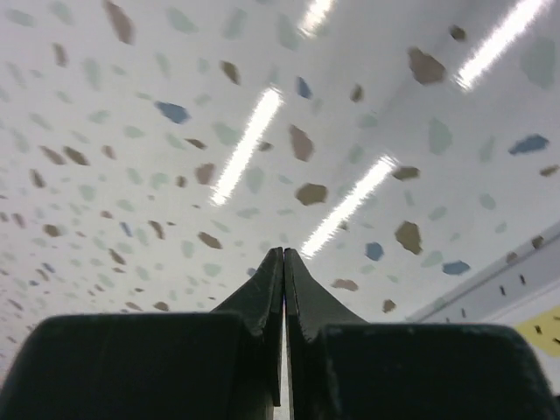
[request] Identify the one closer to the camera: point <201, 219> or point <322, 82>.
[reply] point <322, 82>
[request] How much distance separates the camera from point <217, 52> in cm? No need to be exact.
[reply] ~18 cm
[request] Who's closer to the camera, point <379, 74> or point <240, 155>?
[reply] point <379, 74>
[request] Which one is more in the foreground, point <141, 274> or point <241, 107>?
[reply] point <241, 107>
